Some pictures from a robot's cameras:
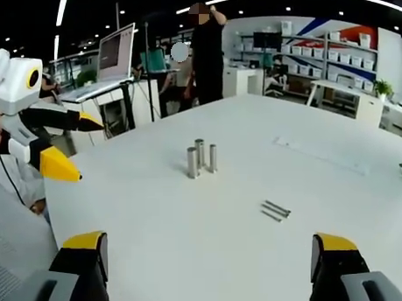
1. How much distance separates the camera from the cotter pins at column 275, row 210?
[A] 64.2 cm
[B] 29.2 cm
[B]
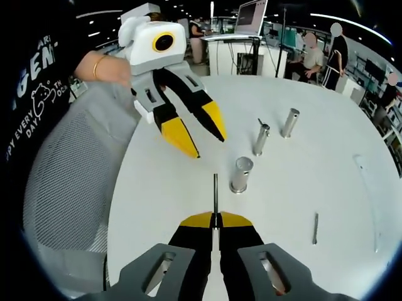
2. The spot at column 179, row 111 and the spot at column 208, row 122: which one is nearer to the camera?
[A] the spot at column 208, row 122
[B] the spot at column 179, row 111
[A]
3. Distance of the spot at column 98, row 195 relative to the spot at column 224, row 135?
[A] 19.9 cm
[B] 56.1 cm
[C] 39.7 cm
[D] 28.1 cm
[D]
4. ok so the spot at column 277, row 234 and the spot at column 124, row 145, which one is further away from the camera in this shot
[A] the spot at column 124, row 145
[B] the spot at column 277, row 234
[A]
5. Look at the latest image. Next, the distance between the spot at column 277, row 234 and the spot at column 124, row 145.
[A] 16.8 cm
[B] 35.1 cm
[B]
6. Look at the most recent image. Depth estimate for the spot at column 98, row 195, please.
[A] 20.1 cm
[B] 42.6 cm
[A]
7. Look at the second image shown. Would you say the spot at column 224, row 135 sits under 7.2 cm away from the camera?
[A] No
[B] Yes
[A]
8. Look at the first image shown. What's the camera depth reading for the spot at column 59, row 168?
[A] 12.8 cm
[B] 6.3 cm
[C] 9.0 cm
[A]
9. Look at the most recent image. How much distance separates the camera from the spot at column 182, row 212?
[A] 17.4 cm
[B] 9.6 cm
[A]
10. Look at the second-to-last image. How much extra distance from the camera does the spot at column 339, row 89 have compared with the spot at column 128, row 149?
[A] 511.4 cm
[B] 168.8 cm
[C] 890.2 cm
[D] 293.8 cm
[B]
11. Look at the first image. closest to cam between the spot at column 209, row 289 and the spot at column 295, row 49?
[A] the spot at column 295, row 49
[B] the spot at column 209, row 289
[B]
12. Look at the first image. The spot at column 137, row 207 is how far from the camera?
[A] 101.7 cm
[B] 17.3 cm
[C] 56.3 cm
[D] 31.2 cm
[D]
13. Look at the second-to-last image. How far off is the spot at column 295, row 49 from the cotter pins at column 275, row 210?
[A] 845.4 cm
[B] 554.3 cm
[B]
